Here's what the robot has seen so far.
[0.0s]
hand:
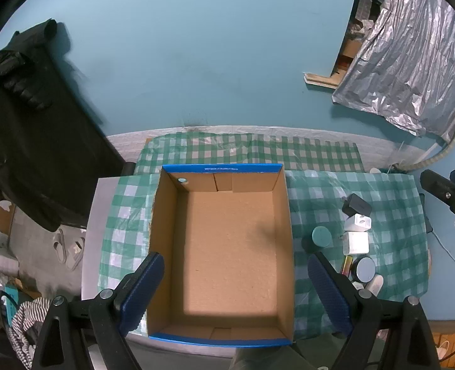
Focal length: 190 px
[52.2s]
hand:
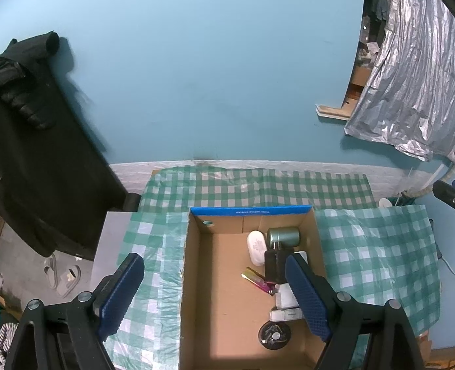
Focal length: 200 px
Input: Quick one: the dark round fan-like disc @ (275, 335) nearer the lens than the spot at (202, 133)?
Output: yes
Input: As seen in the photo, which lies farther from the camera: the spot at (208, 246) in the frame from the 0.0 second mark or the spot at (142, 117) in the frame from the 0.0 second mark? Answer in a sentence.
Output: Between the spot at (208, 246) in the frame from the 0.0 second mark and the spot at (142, 117) in the frame from the 0.0 second mark, the object deeper in the scene is the spot at (142, 117) in the frame from the 0.0 second mark.
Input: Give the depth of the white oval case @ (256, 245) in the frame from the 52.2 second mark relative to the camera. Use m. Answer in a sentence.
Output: In camera coordinates, the white oval case @ (256, 245) in the frame from the 52.2 second mark has a depth of 0.38 meters.
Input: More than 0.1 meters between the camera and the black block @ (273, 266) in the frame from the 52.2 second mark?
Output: yes
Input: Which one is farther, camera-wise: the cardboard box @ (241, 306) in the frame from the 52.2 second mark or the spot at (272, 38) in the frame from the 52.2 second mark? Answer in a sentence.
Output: Depth comparison of the cardboard box @ (241, 306) in the frame from the 52.2 second mark and the spot at (272, 38) in the frame from the 52.2 second mark: the farther is the spot at (272, 38) in the frame from the 52.2 second mark.
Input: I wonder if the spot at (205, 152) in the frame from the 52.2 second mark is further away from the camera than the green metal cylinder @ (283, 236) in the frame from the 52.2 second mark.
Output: yes
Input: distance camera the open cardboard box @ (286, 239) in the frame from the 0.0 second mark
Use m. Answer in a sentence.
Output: The camera is separated from the open cardboard box @ (286, 239) in the frame from the 0.0 second mark by 0.29 meters.
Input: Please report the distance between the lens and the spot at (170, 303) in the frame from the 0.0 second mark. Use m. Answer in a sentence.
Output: The spot at (170, 303) in the frame from the 0.0 second mark is at a depth of 0.32 meters.
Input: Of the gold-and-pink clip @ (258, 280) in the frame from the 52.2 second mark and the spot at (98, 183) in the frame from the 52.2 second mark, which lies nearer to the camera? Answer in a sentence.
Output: The gold-and-pink clip @ (258, 280) in the frame from the 52.2 second mark and the spot at (98, 183) in the frame from the 52.2 second mark differ in depth, and the closer of them is the gold-and-pink clip @ (258, 280) in the frame from the 52.2 second mark.
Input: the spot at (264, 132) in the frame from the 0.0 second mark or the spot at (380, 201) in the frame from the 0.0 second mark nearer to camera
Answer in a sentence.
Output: The spot at (264, 132) in the frame from the 0.0 second mark and the spot at (380, 201) in the frame from the 0.0 second mark differ in depth, and the closer of them is the spot at (380, 201) in the frame from the 0.0 second mark.
